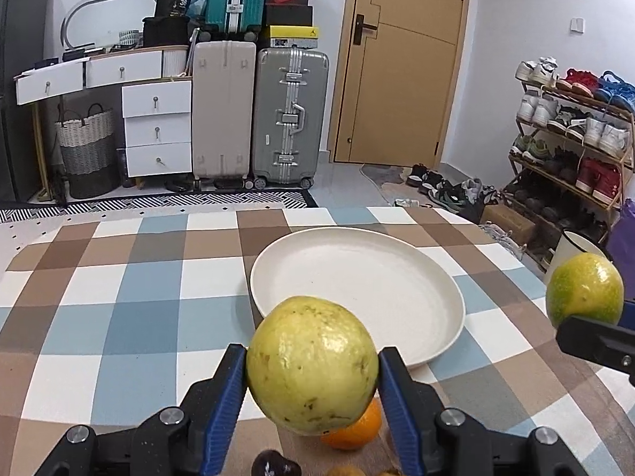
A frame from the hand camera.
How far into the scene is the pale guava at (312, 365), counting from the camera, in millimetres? 96 mm.
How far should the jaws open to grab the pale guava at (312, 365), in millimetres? 45 mm.
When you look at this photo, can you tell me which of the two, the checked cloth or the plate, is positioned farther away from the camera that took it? The plate.
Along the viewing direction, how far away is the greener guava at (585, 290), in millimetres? 111 mm.
